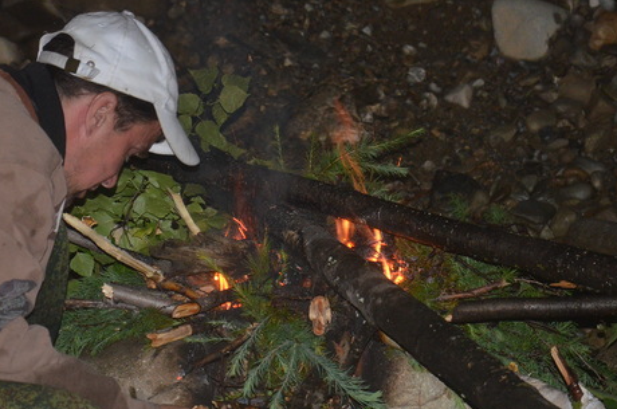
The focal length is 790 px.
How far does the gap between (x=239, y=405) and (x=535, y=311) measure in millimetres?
1435

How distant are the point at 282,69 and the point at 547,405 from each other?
4.42 m

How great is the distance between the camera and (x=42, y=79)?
3189mm

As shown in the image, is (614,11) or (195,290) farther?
(614,11)

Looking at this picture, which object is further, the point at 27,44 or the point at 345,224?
the point at 27,44

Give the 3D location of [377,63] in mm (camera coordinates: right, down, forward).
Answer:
(591, -1206, 6875)

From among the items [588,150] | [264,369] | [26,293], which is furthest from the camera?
[588,150]

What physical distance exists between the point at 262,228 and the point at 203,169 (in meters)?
0.49

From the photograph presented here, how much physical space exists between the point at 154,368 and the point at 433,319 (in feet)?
4.85

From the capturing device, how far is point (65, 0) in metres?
7.52

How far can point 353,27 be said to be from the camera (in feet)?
23.3

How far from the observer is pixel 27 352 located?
2828mm

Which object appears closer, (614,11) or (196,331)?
(196,331)

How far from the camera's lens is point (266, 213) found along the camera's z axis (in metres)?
4.51

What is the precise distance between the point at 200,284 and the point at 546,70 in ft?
12.4

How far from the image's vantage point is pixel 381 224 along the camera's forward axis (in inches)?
163

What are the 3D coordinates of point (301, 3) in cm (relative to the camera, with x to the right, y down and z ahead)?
(-7, -183, 729)

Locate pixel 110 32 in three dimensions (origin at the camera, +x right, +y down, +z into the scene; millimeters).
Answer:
(-845, -731, 3394)

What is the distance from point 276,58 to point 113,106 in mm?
3654

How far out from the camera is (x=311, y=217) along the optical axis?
14.7 ft

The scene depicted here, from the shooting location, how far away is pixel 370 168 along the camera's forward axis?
4.95m

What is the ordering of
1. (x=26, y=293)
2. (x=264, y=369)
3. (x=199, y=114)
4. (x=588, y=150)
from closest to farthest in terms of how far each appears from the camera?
(x=26, y=293) < (x=264, y=369) < (x=199, y=114) < (x=588, y=150)

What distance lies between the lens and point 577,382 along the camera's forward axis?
3712 mm
